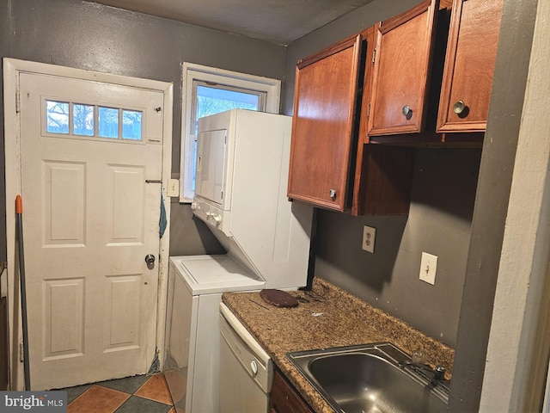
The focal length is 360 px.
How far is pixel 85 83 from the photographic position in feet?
7.16

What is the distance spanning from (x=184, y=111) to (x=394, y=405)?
2.07 metres

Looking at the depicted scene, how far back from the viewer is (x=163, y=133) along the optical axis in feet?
7.88

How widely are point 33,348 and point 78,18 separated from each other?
203 cm

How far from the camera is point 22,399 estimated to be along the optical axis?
1973 millimetres

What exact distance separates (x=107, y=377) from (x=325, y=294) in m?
1.63

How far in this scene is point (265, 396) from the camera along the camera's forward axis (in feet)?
4.72

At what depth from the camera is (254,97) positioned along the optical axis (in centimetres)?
268

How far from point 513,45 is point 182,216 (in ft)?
7.44

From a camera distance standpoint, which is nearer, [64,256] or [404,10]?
[404,10]

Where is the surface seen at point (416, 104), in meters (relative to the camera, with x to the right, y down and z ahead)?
(0.45, -0.33, 1.15)

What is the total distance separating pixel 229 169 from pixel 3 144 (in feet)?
4.37

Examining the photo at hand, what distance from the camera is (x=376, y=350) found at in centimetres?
150

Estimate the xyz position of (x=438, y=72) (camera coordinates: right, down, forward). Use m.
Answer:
(0.52, -0.43, 1.15)

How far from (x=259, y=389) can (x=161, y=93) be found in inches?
73.5

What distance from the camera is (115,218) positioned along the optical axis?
7.74ft

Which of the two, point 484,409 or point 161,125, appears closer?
point 484,409

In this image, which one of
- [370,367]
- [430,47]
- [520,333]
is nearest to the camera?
[520,333]

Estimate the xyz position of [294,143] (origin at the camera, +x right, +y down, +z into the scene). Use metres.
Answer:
(0.10, -0.34, 1.93)

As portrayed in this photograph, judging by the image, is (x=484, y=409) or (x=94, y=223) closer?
(x=484, y=409)

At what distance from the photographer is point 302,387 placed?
1202 mm

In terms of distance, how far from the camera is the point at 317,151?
1.71m

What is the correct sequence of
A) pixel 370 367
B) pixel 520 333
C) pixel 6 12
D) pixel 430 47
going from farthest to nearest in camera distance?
pixel 6 12 > pixel 370 367 > pixel 430 47 > pixel 520 333
